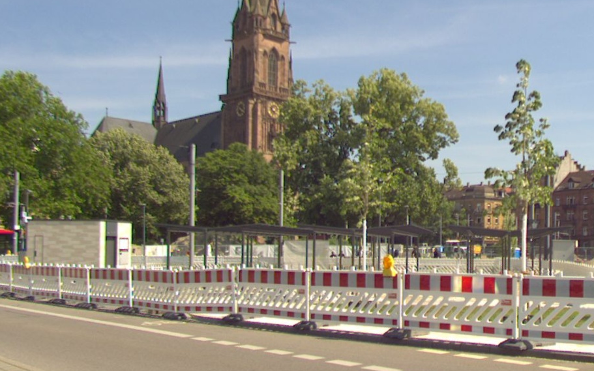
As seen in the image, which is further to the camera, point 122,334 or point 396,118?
point 396,118

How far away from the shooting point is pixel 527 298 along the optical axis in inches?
365

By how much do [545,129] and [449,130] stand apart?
54.6 meters

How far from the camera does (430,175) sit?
7108cm

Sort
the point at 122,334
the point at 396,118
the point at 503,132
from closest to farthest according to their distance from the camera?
the point at 122,334 < the point at 503,132 < the point at 396,118

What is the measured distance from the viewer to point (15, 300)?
22.8m

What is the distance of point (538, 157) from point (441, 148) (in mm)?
55834

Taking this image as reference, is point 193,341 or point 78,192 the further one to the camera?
point 78,192

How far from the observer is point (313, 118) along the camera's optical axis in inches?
2821

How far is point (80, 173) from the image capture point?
82.8 meters

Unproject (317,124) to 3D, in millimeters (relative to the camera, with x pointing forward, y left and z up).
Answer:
(74005, -2596, 6623)

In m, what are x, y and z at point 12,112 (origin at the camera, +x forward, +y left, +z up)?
(76.08, 29.51, 7.35)

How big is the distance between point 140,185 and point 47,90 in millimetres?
14126

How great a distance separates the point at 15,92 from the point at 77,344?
237 ft

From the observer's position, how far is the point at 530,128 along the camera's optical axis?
48.5 feet

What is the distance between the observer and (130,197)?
84.4 meters

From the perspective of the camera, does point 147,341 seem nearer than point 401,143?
Yes

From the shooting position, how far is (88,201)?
267 ft

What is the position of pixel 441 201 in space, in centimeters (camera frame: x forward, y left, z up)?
(7098, -1619, -169)

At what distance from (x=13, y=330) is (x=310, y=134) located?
6046cm

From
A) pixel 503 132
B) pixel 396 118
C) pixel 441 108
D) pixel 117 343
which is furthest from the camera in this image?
pixel 441 108

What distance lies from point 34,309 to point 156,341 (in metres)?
9.48

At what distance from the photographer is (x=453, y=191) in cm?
6955
